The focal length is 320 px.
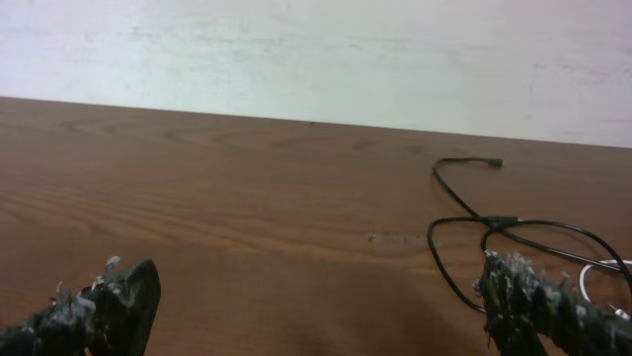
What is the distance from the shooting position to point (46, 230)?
1.123 ft

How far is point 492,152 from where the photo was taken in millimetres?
524

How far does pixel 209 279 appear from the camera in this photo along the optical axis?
29.6cm

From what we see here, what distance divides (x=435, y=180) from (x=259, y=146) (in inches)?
10.77

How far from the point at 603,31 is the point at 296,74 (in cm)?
47.3

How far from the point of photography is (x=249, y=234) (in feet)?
1.139

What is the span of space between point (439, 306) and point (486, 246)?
105mm

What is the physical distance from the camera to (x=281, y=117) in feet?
2.009

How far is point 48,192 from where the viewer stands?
401 mm

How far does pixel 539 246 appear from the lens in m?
0.340

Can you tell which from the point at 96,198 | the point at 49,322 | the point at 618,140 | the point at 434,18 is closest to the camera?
the point at 49,322

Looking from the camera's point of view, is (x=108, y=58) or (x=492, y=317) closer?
(x=492, y=317)

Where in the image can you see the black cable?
(475, 217)

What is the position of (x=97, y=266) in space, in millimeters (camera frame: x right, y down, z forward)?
(-206, 86, 303)

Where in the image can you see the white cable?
[582,278]

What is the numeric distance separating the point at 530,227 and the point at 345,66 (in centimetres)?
36.5

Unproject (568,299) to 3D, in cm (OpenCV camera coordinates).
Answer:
(5.3, 2.5, 6.6)

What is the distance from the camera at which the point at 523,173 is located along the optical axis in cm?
47.2

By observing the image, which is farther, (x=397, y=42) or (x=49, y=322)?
(x=397, y=42)
